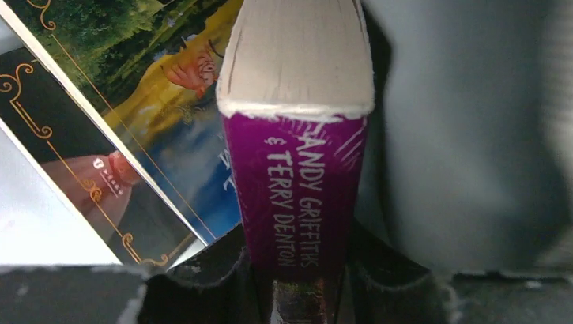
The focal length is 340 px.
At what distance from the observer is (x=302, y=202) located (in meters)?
0.069

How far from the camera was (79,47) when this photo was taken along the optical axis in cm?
16.2

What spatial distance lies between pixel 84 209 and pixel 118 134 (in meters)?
0.040

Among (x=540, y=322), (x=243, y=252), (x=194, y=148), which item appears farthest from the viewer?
(x=194, y=148)

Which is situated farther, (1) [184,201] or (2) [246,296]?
(1) [184,201]

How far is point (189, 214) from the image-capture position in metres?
0.215

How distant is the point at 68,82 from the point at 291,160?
0.476 feet

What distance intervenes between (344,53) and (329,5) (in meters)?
0.016

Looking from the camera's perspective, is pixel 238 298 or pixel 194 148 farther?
pixel 194 148

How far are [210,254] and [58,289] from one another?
0.054 m

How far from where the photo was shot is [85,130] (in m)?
0.170

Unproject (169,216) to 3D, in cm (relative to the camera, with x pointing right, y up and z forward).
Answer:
(-6.9, -3.2, 20.6)

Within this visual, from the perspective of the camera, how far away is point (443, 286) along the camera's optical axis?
33mm

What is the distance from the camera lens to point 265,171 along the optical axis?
6.3cm

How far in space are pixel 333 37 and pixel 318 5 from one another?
0.037 ft

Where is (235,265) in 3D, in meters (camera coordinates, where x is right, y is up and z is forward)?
(-0.011, -0.023, 0.078)

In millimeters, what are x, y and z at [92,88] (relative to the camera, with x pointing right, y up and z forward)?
(-93, 35, 168)

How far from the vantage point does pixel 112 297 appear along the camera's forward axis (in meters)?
0.033

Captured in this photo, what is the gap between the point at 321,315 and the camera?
4.05 inches

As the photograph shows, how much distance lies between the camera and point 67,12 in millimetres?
158

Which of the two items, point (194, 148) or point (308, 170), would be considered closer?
point (308, 170)

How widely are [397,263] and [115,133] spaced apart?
0.513ft

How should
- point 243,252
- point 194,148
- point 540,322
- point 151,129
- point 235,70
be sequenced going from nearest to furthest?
point 540,322 → point 235,70 → point 243,252 → point 151,129 → point 194,148
